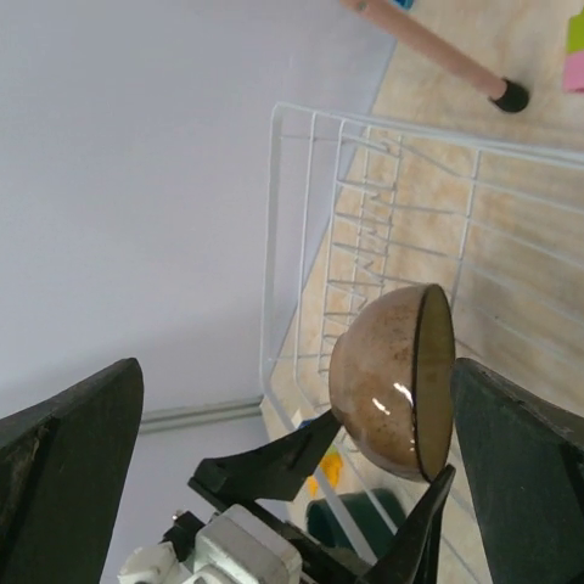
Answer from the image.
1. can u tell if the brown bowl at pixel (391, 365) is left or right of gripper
Confirmed: right.
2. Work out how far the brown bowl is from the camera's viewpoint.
Close to 0.290 metres.
